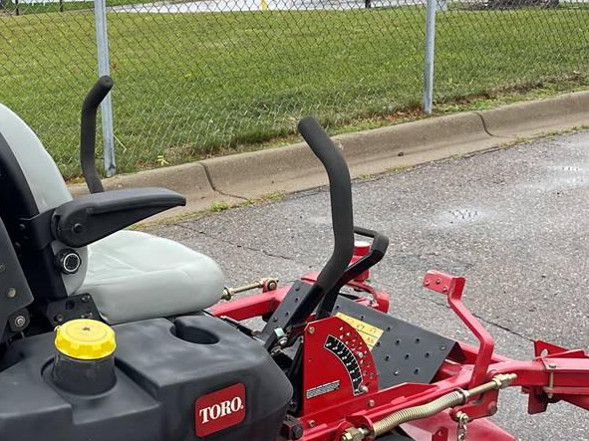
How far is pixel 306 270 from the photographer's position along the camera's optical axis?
5.57 meters

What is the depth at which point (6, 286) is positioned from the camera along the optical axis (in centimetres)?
203

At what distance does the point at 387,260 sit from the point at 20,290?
3.78 m

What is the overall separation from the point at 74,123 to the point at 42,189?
540cm

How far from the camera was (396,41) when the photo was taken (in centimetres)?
1131

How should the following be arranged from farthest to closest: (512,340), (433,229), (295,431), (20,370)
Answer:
(433,229), (512,340), (295,431), (20,370)

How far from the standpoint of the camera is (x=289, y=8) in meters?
8.57

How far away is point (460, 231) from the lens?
6243 millimetres

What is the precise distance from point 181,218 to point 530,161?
111 inches

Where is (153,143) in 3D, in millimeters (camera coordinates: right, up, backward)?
(-969, 530, -7312)

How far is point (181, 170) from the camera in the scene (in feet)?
22.7

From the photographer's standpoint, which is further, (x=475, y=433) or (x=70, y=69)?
(x=70, y=69)

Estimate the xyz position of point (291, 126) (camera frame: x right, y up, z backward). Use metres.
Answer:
(-0.03, 0.68, -7.92)

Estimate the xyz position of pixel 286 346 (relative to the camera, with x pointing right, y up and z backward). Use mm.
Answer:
(-23, -330, -2790)

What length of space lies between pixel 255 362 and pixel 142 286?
1.27ft

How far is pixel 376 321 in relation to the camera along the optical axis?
11.3ft

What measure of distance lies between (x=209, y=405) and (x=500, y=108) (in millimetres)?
7181

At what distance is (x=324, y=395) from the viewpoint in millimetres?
2816

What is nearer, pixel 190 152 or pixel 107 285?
pixel 107 285

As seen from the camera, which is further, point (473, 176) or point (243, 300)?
point (473, 176)

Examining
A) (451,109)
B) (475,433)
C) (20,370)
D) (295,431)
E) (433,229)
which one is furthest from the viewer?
(451,109)

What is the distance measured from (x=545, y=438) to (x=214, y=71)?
254 inches

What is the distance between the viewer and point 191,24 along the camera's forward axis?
8525 mm
